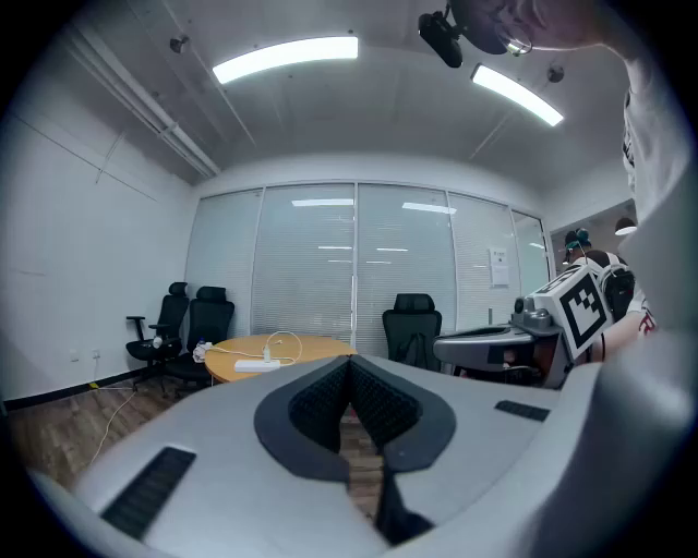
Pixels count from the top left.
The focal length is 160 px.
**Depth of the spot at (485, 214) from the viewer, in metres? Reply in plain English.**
It's roughly 1.61 meters from the lens.

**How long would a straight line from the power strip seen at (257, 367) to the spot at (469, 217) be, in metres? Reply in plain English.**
Estimated: 2.37 meters.

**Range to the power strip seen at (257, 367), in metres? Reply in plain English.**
The power strip seen at (257, 367) sits about 0.66 meters away.

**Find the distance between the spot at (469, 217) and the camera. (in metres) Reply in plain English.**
About 1.61 meters from the camera.

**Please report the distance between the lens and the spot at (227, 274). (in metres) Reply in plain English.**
It's 1.60 meters away.

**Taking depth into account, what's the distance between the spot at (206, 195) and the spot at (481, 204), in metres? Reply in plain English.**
~3.59 meters

